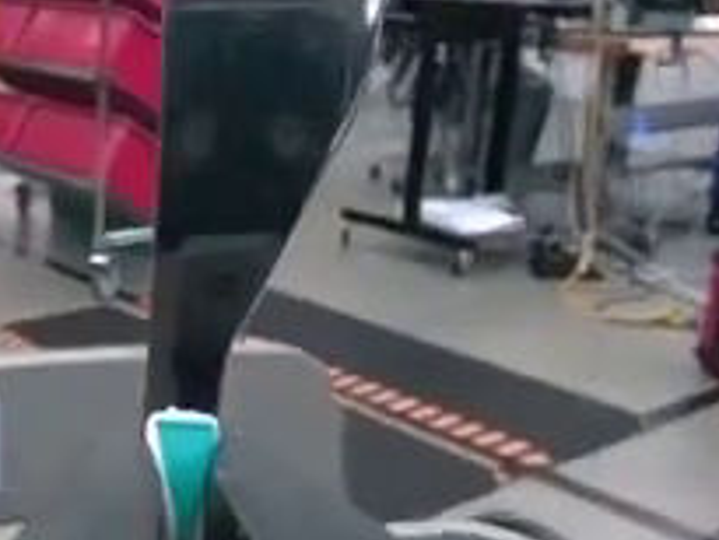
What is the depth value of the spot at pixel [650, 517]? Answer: 2.39 m
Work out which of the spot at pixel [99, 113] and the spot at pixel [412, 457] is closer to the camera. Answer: The spot at pixel [412, 457]
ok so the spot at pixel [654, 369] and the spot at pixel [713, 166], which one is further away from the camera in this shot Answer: The spot at pixel [713, 166]
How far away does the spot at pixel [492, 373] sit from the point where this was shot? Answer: 3.06 m
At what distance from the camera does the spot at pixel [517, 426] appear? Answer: 2.76 m
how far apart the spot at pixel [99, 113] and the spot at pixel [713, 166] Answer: 2.49 m
